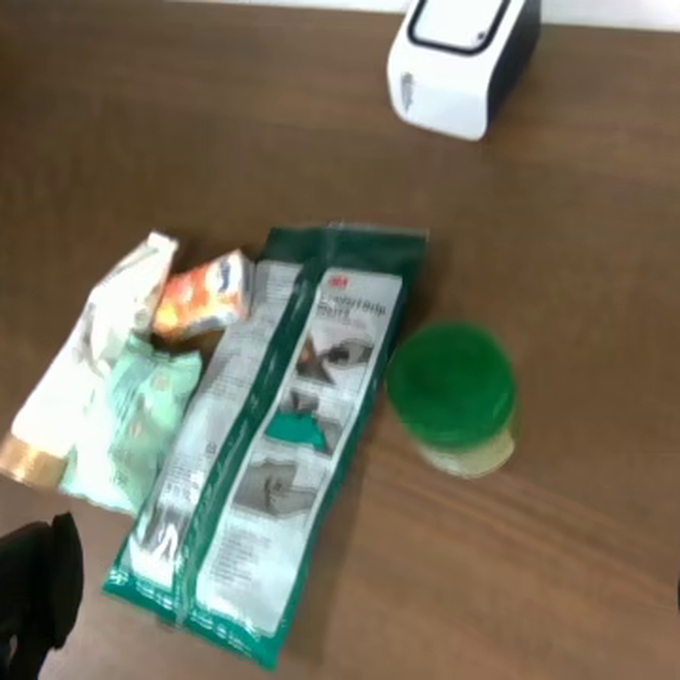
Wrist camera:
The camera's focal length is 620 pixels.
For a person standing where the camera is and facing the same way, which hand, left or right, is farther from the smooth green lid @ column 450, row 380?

left

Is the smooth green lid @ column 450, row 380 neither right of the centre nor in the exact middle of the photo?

no

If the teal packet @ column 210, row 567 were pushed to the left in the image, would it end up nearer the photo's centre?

no

